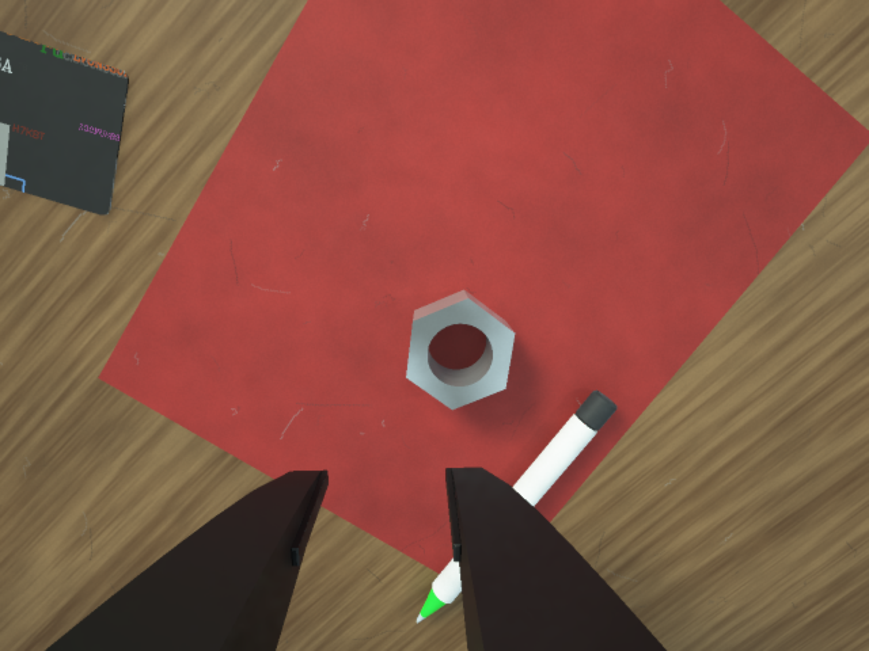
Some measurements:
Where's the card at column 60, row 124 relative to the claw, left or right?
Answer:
left
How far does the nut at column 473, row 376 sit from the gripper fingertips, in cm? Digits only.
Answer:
6.5
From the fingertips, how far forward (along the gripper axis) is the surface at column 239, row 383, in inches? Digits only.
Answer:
2.8
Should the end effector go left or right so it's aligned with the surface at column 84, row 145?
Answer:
left
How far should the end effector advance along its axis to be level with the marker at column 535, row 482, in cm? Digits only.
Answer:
5.9
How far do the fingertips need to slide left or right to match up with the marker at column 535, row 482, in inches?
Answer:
right by 2.3
